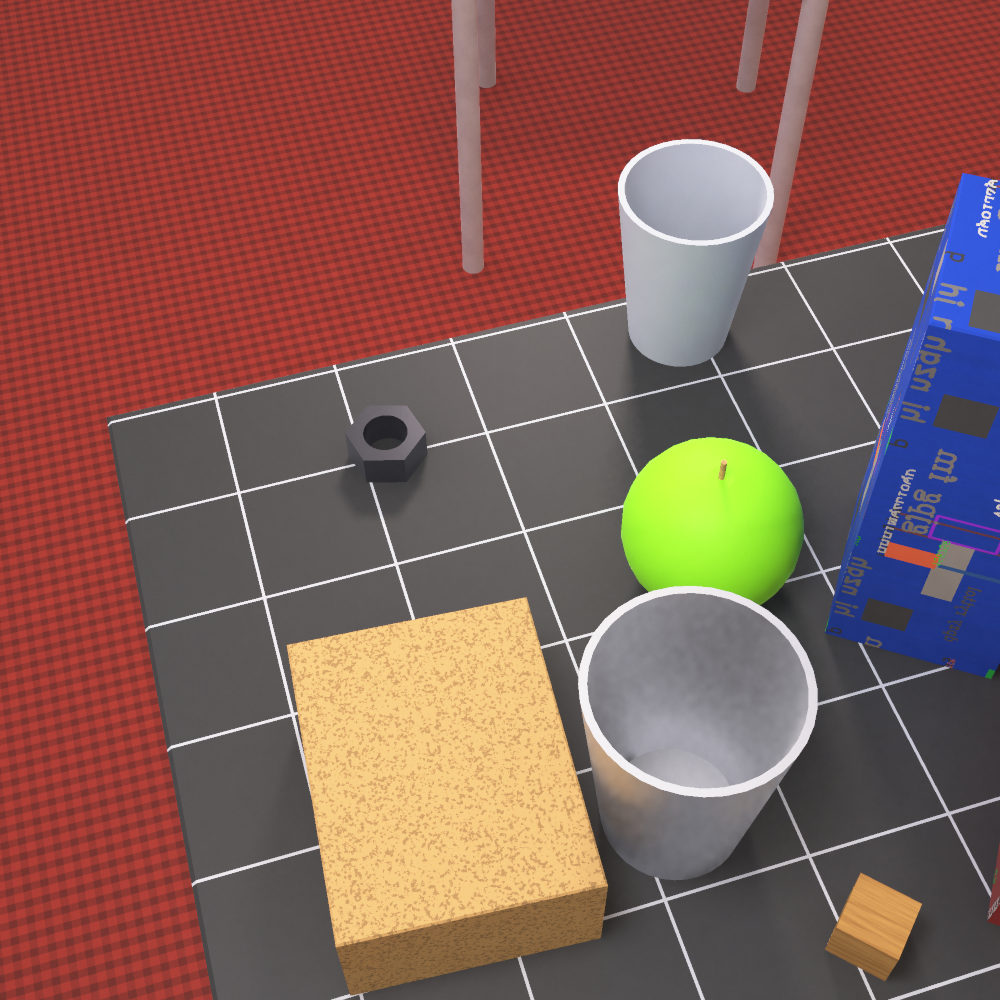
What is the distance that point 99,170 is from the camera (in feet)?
6.609

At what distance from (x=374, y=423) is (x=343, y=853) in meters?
0.230

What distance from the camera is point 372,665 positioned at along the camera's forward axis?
21.49 inches

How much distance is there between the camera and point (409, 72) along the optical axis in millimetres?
2135

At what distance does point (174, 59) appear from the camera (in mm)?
2158

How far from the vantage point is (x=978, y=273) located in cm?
47.1

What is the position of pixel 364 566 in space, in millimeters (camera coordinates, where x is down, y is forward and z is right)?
(29, 637, -60)

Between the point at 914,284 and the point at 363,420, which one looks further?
the point at 914,284

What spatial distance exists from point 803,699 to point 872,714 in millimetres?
117

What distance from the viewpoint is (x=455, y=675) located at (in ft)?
1.782

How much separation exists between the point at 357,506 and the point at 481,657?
5.35 inches

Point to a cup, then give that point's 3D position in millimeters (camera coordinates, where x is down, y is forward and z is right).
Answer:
(691,723), at (88, 564, 75)

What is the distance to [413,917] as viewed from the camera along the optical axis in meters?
0.488

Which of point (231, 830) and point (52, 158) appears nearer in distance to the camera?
point (231, 830)

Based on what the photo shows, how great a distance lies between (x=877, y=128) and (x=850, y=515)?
1546mm

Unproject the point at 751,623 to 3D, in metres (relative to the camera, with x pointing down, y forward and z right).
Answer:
(0.044, 0.507, 0.089)

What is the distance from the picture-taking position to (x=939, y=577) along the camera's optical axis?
0.558 metres

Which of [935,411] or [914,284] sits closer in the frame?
[935,411]
